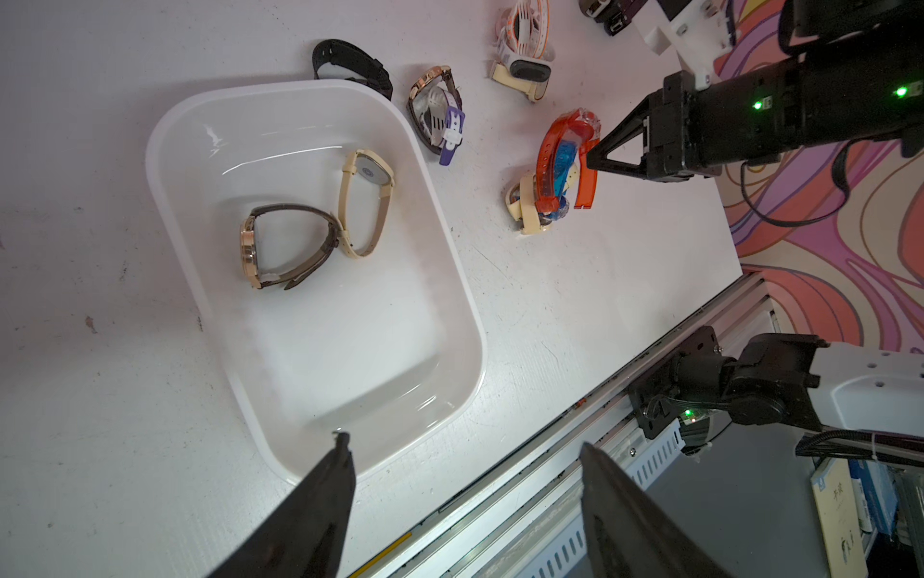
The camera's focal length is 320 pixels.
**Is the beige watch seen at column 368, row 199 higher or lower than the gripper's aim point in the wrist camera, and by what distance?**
Moving 2.1 centimeters up aligns it.

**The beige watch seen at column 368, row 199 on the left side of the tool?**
yes

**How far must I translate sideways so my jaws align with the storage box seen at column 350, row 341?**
Best guess: 9.5 centimeters to the left.

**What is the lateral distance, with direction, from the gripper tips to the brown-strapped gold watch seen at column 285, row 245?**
14.2 centimeters to the left, roughly.

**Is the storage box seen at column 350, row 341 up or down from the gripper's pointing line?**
You'd move down.

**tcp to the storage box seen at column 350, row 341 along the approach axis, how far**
Looks like 16.0 centimeters.

